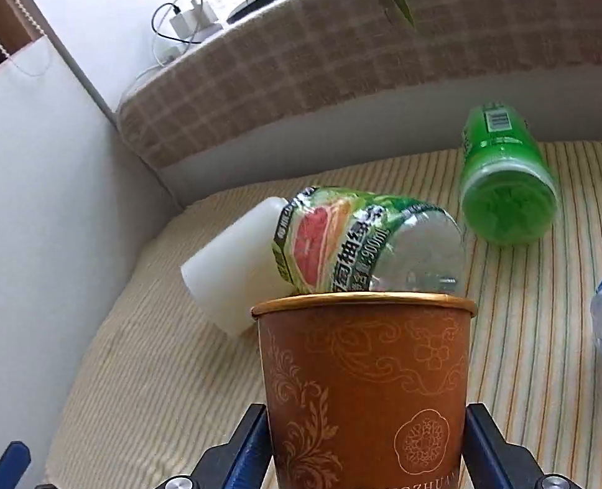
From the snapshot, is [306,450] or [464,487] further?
[464,487]

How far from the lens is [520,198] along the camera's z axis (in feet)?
0.67

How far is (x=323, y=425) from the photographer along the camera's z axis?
82 millimetres

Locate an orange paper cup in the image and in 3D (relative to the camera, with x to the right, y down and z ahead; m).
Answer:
(369, 440), at (0.015, 0.044, 0.078)

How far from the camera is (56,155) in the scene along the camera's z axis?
1.538 feet

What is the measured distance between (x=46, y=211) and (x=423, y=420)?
1.795 feet

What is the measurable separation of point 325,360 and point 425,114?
351 mm

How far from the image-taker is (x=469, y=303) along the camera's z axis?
0.09m

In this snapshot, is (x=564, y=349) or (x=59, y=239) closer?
(x=564, y=349)

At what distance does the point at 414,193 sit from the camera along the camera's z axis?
320mm

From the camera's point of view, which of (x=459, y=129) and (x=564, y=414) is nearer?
(x=564, y=414)

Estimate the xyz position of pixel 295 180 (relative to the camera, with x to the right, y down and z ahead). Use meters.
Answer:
(-0.007, -0.074, 0.440)

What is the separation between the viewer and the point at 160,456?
0.832 feet

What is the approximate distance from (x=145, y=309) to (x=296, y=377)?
1.216 feet

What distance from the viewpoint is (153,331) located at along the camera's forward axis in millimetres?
372

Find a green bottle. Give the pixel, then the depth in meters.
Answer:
(506, 185), 0.202 meters

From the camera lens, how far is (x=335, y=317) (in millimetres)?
85

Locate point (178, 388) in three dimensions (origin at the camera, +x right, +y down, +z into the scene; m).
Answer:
(-0.107, 0.115, 0.295)

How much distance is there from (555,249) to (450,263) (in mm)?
83
